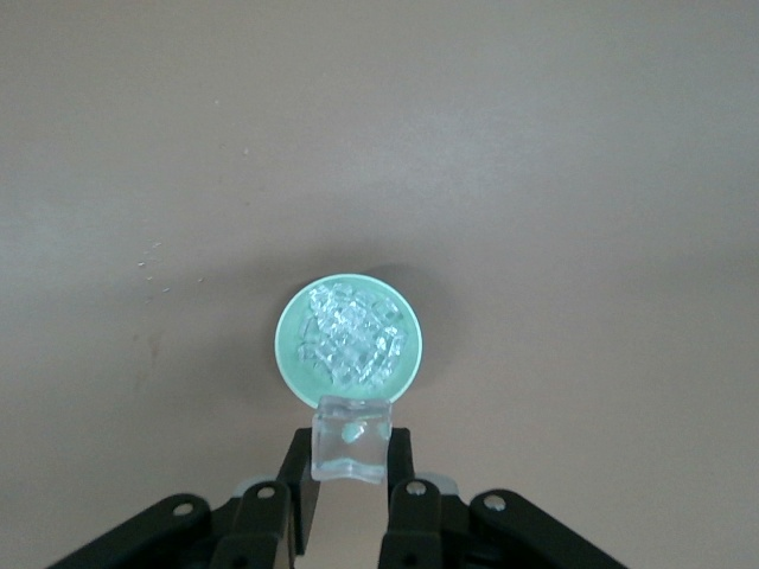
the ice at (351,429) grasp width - 2.4 centimeters.
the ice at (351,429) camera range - 14.3 centimeters.
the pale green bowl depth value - 44.7 centimeters.
